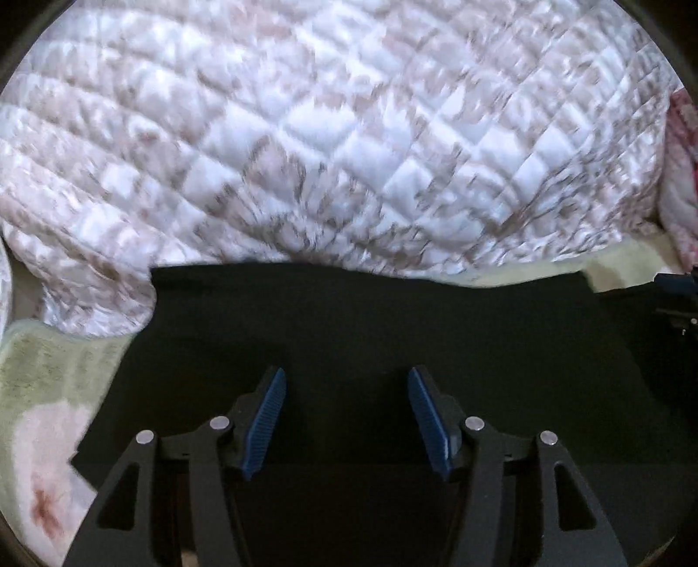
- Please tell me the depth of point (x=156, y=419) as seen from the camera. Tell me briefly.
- Roughly 102 millimetres.
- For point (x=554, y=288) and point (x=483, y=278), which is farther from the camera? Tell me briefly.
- Looks like point (x=483, y=278).
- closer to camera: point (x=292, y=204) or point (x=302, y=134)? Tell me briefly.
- Point (x=302, y=134) is in front.
